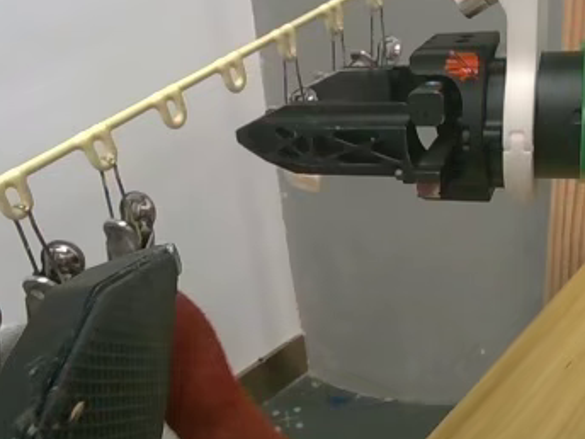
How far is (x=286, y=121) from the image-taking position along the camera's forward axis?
248 millimetres

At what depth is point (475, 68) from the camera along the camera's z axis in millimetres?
228

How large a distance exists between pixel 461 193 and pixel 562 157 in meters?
0.038

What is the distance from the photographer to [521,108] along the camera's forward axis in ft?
0.734

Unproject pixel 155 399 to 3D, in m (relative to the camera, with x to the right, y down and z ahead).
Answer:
(-0.018, 0.024, 0.091)

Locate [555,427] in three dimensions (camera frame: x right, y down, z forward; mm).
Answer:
(198, 157, 490)

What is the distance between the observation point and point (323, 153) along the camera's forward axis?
0.248 m

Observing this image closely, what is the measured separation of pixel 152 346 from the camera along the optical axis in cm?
9.2

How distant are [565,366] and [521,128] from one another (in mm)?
386

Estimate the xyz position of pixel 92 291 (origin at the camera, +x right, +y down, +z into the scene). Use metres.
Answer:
(-0.024, 0.009, 0.082)

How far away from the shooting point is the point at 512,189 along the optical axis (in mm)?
236

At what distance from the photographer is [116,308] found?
8.3 centimetres

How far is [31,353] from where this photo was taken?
0.073 m

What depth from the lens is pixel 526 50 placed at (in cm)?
22.4
